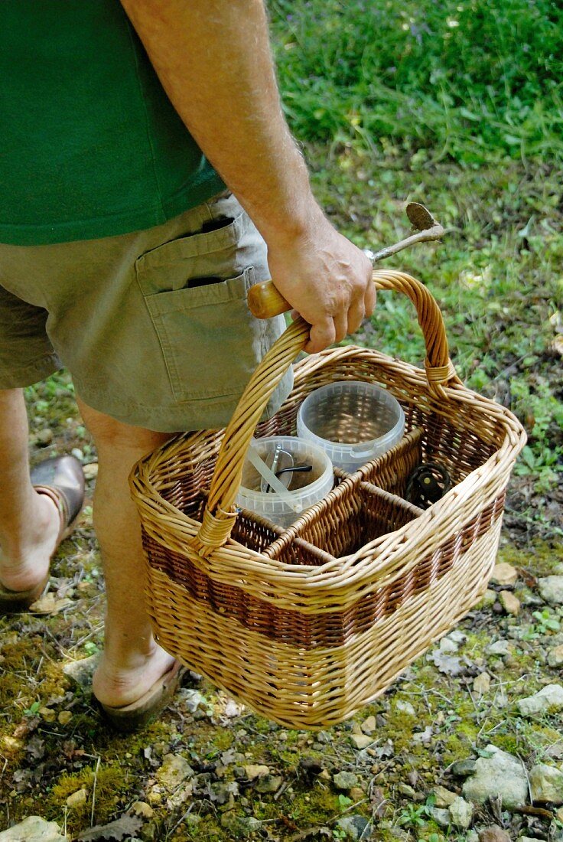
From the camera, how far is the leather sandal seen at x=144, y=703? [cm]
167.3 cm.
